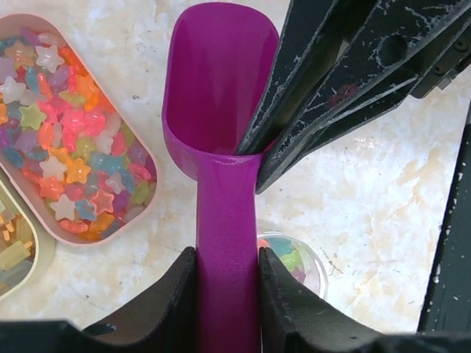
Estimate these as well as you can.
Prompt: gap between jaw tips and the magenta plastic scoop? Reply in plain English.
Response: Distance from the fingertips to the magenta plastic scoop: 4 inches.

